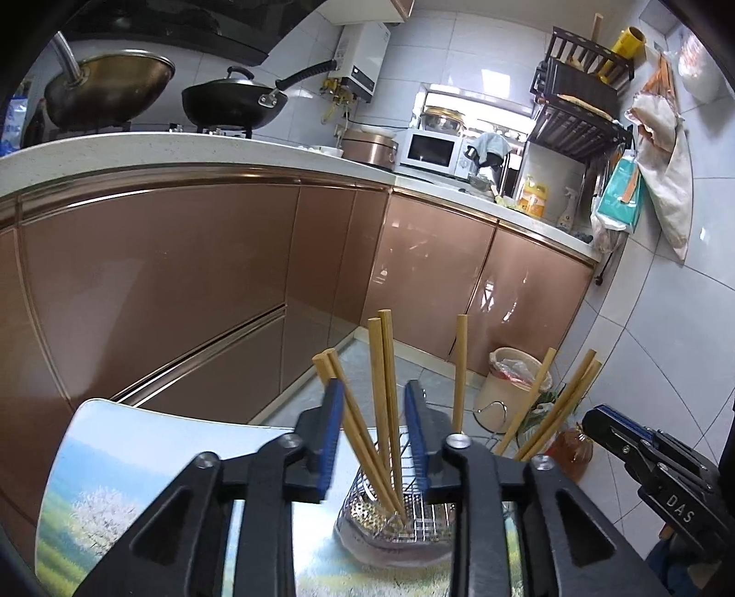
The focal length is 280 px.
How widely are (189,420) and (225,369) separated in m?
0.277

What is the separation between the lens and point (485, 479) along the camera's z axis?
0.064 m

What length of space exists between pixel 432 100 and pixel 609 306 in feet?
5.099

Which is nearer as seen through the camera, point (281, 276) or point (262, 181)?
point (262, 181)

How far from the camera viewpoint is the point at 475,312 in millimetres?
1121

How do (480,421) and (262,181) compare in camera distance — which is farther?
(480,421)

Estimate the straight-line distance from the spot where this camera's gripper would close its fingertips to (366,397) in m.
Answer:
0.990

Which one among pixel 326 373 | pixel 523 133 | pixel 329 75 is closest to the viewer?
pixel 326 373

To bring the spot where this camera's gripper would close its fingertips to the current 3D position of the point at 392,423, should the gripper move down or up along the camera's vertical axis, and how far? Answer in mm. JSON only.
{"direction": "down", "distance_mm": 42}

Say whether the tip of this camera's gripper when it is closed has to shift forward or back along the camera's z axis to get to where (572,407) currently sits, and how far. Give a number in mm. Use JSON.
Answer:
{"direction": "forward", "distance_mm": 43}

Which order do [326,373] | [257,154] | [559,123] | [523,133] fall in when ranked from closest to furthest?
[326,373] < [257,154] < [559,123] < [523,133]

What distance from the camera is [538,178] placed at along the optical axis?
123.9 centimetres

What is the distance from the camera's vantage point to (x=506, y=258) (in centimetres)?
99.6

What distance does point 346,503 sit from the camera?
0.684 feet

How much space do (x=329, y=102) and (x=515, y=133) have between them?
113.5cm

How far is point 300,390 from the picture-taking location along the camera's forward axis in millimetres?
1010

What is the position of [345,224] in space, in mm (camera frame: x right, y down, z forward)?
(-87, -276, 857)

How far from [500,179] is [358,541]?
156.0 centimetres

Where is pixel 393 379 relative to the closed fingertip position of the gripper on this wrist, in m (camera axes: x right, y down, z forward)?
(0.014, 0.010, 0.056)

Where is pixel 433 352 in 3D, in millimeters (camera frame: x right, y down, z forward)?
(276, 182, 1263)

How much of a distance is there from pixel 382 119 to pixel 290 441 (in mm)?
1829

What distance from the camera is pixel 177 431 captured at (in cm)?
27.3

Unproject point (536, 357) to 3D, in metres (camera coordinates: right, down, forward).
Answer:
(0.708, 0.193, 1.073)

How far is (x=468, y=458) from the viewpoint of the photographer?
73mm

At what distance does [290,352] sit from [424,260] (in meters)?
0.647

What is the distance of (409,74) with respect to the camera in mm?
1276
